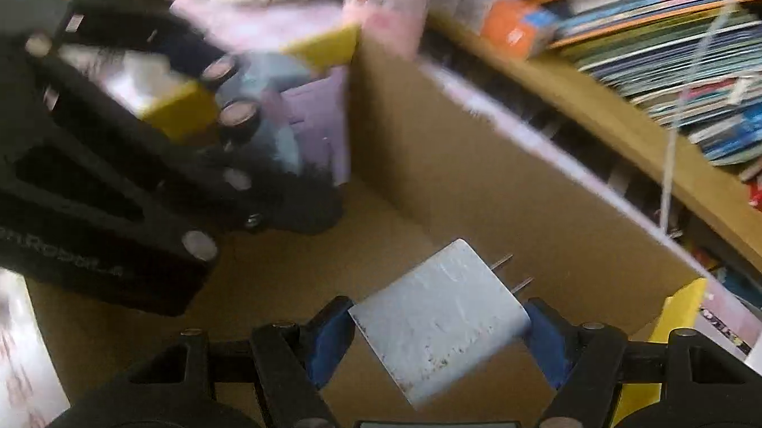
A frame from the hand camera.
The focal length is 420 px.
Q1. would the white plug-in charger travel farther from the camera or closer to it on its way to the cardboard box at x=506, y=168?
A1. Farther.

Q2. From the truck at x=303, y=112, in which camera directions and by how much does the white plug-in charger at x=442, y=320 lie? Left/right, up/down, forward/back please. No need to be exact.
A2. 43 millimeters to the right; 64 millimeters down; 2 millimeters forward.

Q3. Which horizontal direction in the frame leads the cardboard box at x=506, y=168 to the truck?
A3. Left.

